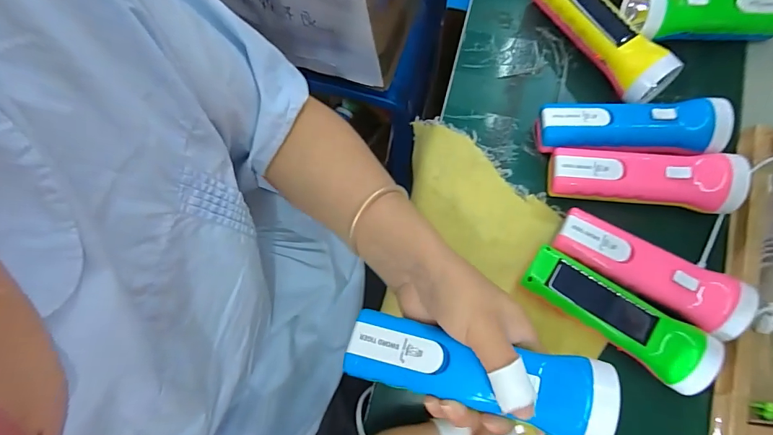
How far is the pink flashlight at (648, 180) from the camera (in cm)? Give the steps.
Edges: (547, 178), (750, 184)
Actual size ≈ 18.6 cm
Size in the image = √((750 - 547)² + (184 - 178)²) = 203 px
Focal length ≈ 410 px
Depth = focal length × actual size / size in the image = 410 × 18.6 / 203 = 37.6 cm
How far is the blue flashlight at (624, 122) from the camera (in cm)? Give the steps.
Edges: (535, 124), (735, 124)
Actual size ≈ 18.7 cm
Size in the image = 735 - 535 = 200 px
Depth = focal length × actual size / size in the image = 410 × 18.7 / 200 = 38.3 cm
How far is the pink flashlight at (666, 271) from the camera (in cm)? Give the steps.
Edges: (563, 221), (752, 322)
Actual size ≈ 18.4 cm
Size in the image = √((752 - 563)² + (322 - 221)²) = 214 px
Depth = focal length × actual size / size in the image = 410 × 18.4 / 214 = 35.3 cm
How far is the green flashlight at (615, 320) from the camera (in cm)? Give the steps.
Edges: (526, 270), (717, 378)
Actual size ≈ 18.5 cm
Size in the image = √((717 - 526)² + (378 - 270)²) = 219 px
Depth = focal length × actual size / size in the image = 410 × 18.5 / 219 = 34.6 cm
